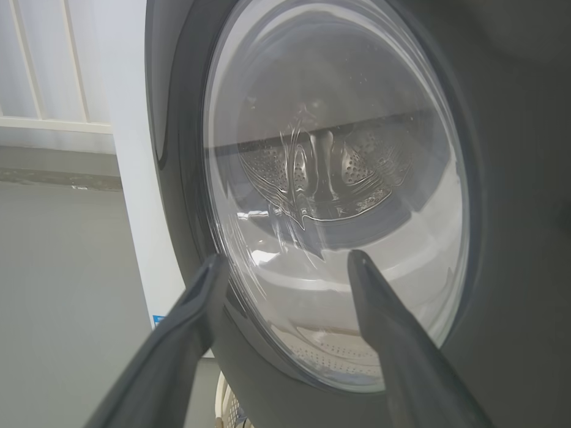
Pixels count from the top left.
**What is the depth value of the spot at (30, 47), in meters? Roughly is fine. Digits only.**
1.00

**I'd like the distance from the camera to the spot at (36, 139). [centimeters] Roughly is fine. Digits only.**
123

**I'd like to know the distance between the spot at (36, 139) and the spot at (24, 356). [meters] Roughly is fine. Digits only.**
0.99

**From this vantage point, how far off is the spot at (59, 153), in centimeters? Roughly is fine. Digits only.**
126

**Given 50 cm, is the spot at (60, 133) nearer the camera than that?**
Nope

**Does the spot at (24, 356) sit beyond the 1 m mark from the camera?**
Nope

